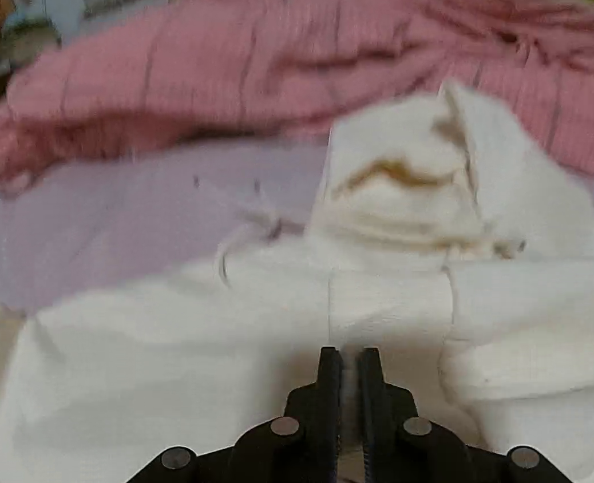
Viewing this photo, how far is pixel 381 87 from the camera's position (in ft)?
1.297

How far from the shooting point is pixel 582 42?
0.393 metres

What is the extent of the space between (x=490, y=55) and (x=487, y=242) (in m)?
0.366

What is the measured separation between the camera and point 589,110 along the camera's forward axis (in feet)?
0.997

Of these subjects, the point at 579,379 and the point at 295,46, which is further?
the point at 295,46

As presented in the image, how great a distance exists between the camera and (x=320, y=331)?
0.176m

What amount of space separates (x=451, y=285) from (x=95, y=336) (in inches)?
7.64

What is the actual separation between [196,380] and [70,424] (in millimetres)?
75

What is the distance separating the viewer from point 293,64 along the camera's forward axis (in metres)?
0.376

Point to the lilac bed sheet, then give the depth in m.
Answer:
(116, 223), 0.292 m

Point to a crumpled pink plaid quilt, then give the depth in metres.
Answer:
[403, 56], 0.411 metres

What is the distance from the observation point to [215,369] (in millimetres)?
162

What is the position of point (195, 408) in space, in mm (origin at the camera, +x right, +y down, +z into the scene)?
(-49, 76, 145)

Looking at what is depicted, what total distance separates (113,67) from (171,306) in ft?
0.996

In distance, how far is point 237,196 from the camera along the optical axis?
11.98 inches

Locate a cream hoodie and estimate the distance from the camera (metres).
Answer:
[243, 343], 0.175 metres

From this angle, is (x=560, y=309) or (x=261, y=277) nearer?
(x=560, y=309)

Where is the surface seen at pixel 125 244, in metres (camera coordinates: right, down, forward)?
(-0.141, 0.000, 0.265)

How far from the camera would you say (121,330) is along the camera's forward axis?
0.181 m

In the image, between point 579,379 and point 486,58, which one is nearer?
point 579,379
